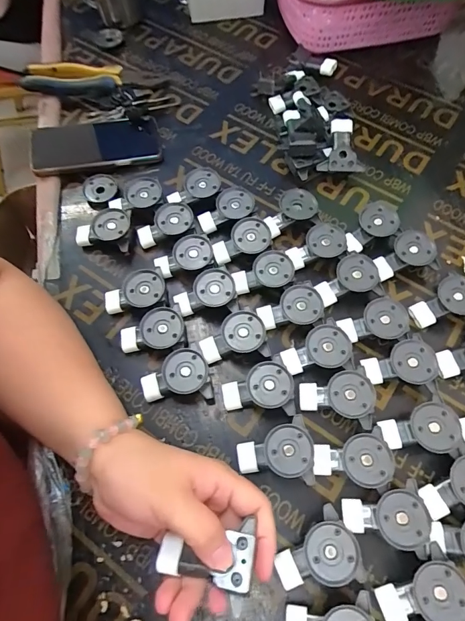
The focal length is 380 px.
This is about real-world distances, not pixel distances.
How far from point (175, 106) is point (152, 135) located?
0.200 feet

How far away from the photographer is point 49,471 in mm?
353

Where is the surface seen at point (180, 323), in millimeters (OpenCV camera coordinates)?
(-52, 13, 386)

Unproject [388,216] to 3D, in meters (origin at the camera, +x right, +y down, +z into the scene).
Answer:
(0.176, -0.106, 0.432)

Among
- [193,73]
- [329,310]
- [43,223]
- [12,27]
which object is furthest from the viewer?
[12,27]

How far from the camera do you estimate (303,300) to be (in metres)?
0.395

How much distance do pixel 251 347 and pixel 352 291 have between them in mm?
127

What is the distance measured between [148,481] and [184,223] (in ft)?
0.908

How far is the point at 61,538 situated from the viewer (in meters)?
0.333

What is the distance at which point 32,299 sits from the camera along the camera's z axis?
37.1 centimetres

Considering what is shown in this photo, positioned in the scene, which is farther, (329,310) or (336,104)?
(336,104)

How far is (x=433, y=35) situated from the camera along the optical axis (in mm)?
594

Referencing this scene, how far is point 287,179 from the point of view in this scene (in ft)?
1.619

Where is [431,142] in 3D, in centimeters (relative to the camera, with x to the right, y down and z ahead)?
(26.6, -22.4, 51.3)

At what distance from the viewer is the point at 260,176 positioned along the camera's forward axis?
1.626 ft

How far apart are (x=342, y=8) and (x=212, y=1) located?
0.679 feet

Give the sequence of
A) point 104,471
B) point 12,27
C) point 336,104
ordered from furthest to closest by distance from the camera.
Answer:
point 12,27, point 336,104, point 104,471

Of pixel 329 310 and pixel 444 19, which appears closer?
pixel 329 310

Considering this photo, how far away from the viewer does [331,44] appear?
22.06 inches

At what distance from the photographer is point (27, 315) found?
0.353 metres

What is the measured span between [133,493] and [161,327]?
6.57 inches

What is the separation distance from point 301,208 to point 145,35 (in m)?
0.398

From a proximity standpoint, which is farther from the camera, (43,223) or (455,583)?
(43,223)
